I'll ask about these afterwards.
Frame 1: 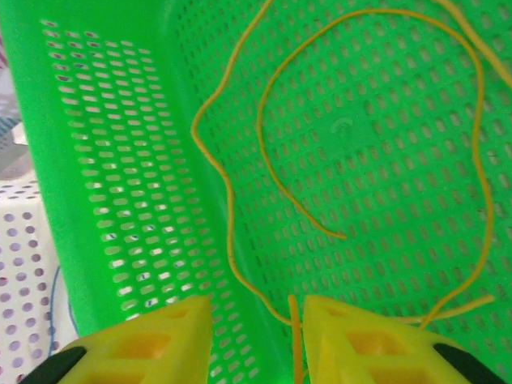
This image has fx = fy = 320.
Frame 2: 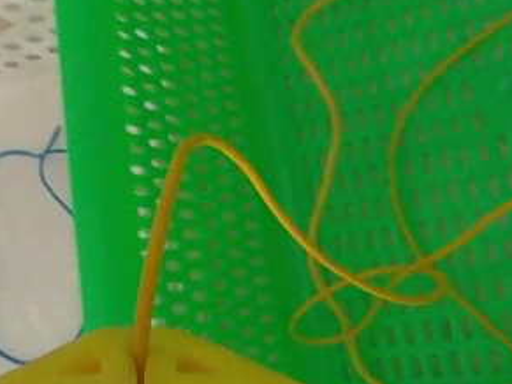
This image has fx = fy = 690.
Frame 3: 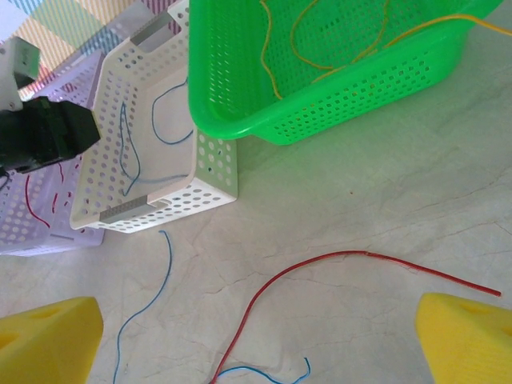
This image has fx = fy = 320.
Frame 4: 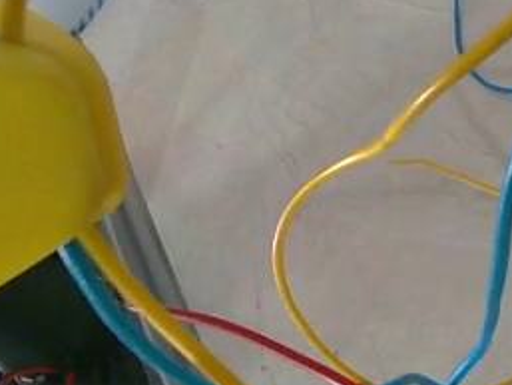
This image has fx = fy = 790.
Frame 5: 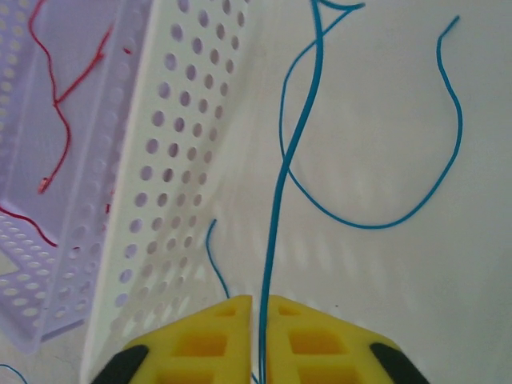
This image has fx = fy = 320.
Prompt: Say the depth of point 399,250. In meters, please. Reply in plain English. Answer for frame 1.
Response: The camera is separated from point 399,250 by 0.17 metres.

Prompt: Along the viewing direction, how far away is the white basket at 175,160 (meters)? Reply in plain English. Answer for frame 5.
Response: The z-distance from the camera to the white basket at 175,160 is 0.19 metres.

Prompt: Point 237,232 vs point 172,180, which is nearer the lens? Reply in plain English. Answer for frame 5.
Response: Between point 237,232 and point 172,180, the lens is nearest to point 172,180.

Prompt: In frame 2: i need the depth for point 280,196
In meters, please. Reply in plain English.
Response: The distance between the camera and point 280,196 comes out to 0.29 metres.

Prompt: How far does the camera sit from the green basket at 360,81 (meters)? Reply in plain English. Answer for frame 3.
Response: The distance from the camera to the green basket at 360,81 is 0.22 metres.

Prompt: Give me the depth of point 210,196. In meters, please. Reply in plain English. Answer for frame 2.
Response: Point 210,196 appears at a camera distance of 0.26 metres.

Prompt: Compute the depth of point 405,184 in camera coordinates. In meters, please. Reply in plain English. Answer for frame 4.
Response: Seen from the camera, point 405,184 lies at a depth of 0.30 metres.

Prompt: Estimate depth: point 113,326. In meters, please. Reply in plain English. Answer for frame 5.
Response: Measured from the camera, point 113,326 is 0.18 metres away.

